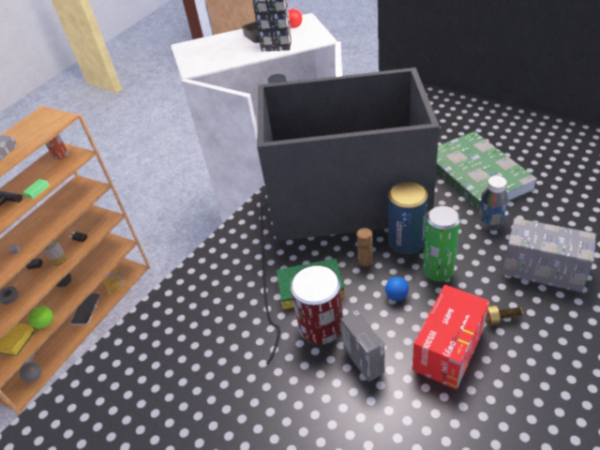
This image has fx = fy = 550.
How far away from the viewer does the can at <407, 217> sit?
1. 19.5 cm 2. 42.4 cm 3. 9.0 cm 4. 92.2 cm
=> 4
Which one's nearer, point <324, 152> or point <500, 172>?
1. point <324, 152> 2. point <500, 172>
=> 1
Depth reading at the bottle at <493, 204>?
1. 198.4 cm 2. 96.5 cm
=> 2
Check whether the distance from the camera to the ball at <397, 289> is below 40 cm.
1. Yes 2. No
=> 2
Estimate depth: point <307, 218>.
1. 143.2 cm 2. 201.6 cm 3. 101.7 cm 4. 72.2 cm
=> 3
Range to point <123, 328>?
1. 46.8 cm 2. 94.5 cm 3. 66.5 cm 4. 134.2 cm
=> 2
